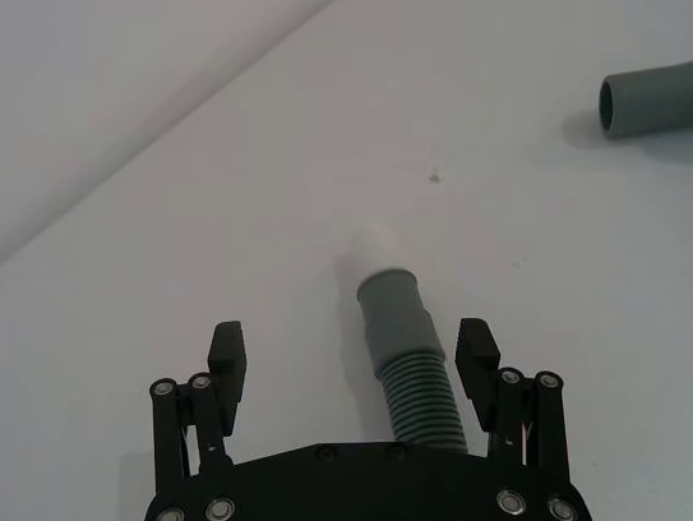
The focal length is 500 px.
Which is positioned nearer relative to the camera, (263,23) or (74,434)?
(74,434)

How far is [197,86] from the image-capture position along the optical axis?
0.31m

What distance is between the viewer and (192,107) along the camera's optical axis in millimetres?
294

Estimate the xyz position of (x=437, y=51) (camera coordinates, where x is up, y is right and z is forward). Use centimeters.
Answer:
(11.9, 5.2, 29.2)

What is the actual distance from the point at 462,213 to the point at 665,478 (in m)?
0.12

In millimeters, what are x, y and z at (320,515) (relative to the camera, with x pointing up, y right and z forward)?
(-47, -5, 91)

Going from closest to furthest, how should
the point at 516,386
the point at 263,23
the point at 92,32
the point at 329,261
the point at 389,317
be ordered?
the point at 516,386, the point at 389,317, the point at 329,261, the point at 92,32, the point at 263,23

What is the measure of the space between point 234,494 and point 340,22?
0.30 metres

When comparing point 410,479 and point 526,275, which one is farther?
point 526,275

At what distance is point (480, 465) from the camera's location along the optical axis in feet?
0.34

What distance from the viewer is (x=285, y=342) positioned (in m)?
0.19

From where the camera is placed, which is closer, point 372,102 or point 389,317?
point 389,317

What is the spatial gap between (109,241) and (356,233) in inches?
4.55

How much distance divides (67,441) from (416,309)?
0.438ft

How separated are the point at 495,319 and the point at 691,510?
0.08 metres

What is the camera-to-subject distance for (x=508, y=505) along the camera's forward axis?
3.74 inches

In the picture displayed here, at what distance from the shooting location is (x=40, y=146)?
0.851ft

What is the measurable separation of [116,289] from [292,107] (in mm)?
132

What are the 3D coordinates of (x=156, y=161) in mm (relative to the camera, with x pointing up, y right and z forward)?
(51, -99, 260)

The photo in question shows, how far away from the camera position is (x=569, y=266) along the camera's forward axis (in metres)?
0.20

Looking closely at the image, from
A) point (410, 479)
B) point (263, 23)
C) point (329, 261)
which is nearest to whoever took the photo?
point (410, 479)

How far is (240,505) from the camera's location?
0.09m

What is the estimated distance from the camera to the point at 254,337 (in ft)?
0.63
